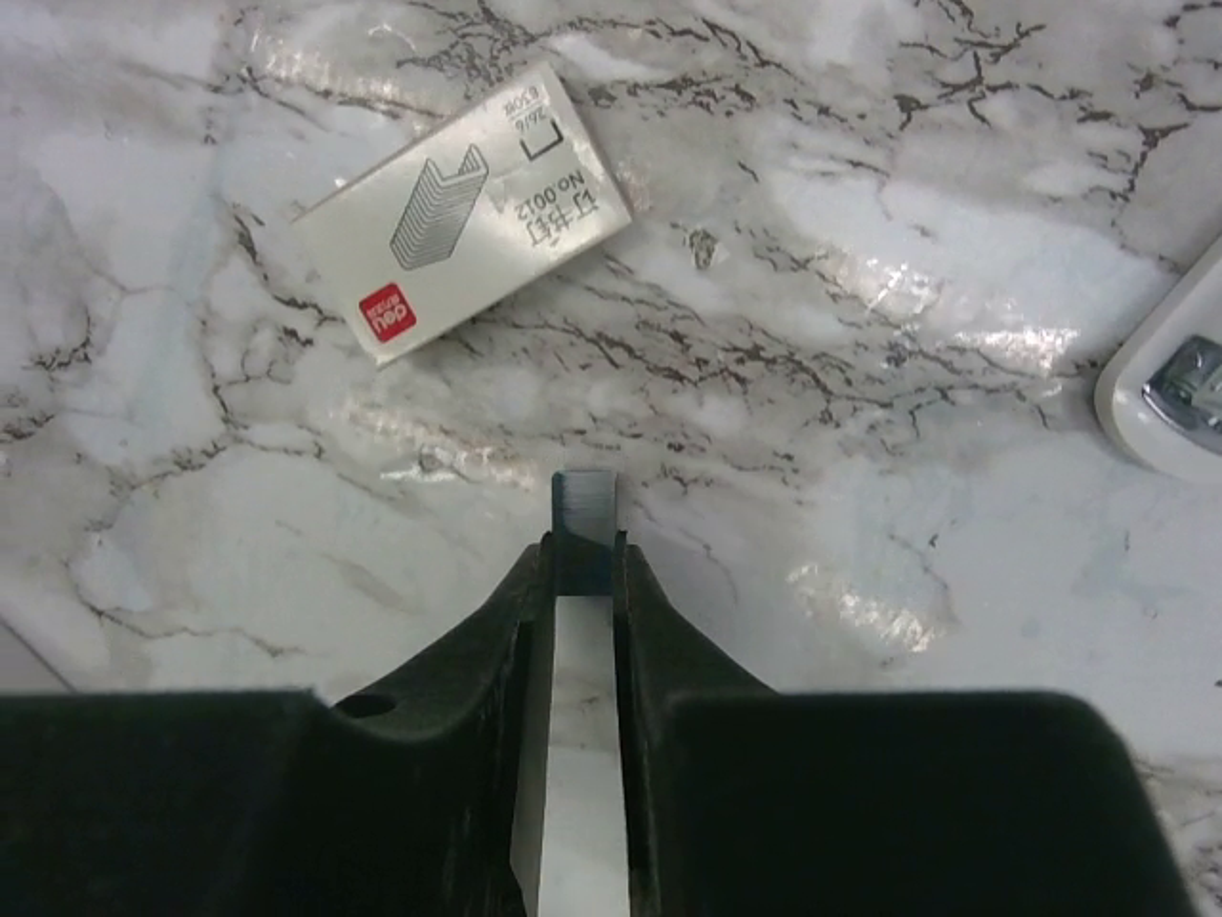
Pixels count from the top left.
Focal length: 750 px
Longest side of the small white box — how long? about 53 mm
